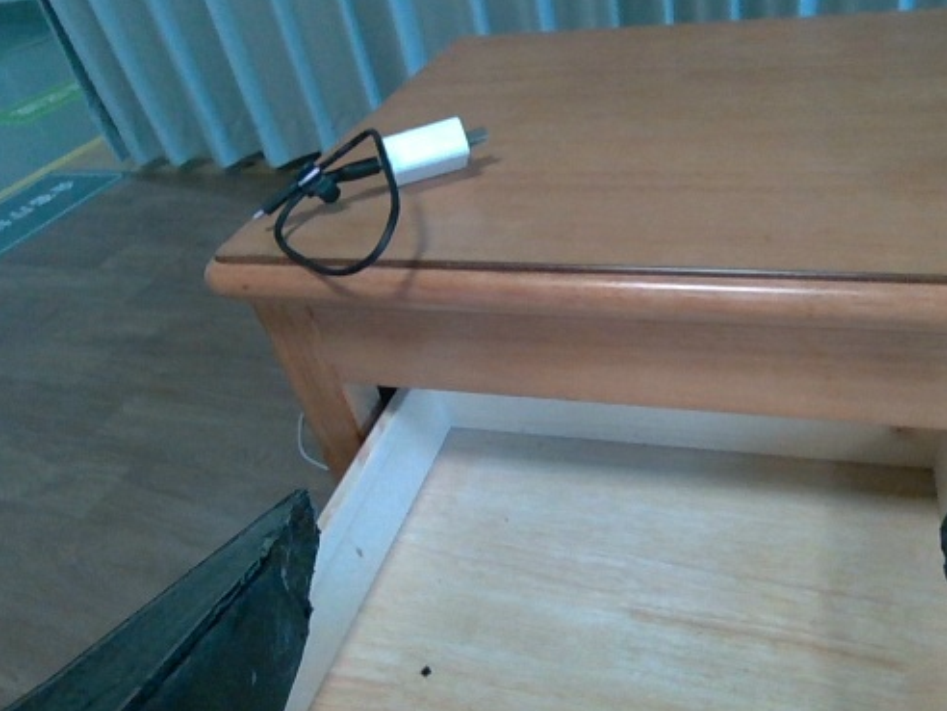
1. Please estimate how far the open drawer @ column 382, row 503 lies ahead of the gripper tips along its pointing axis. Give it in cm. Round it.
Close to 29 cm.
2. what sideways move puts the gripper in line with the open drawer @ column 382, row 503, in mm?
Just about 116 mm to the left.
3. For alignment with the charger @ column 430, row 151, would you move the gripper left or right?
The answer is left.
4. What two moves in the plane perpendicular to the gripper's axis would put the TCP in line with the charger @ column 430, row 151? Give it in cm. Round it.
Move 8 cm to the left and 6 cm down.
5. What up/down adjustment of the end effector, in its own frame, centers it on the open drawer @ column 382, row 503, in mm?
Shift 263 mm down.
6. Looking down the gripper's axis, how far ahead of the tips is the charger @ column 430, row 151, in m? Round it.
Estimated 0.36 m.
